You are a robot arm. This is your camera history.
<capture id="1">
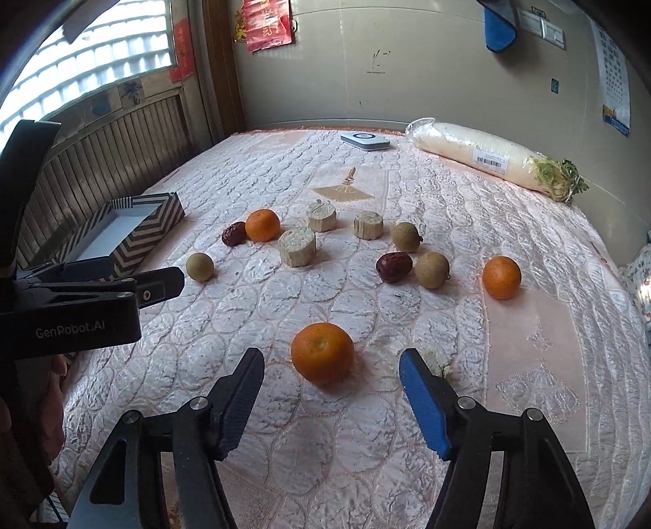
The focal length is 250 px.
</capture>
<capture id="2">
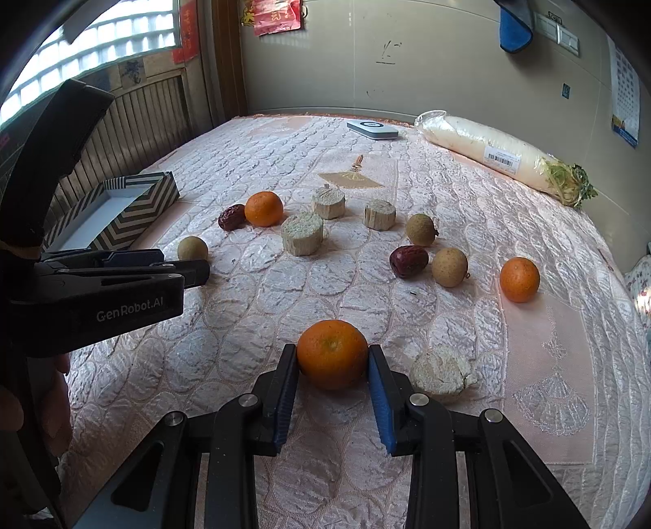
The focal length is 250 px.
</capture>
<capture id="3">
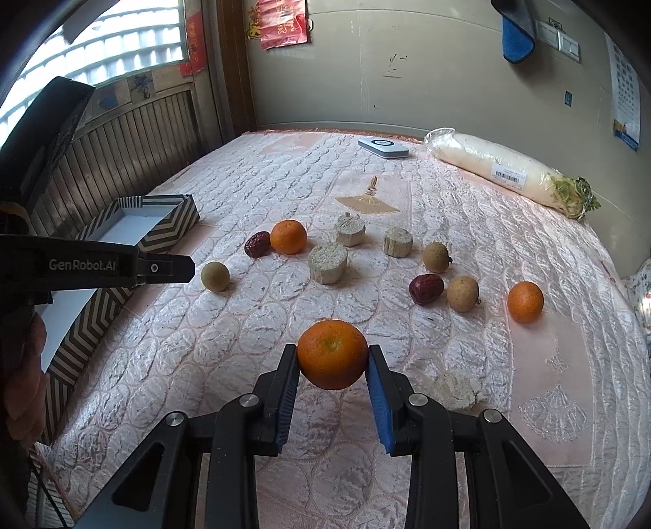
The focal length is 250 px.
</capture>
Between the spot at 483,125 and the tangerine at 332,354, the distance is 792 millimetres.
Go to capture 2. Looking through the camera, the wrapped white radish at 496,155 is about 281 millimetres away.
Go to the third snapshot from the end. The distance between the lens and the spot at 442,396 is 76 millimetres.
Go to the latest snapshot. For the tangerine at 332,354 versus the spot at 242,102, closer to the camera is the tangerine at 332,354.
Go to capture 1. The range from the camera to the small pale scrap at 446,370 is 118 millimetres.
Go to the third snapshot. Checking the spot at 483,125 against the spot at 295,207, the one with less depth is the spot at 295,207.
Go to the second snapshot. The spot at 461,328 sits 137 millimetres from the camera.
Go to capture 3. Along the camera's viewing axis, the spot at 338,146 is 430 millimetres out.
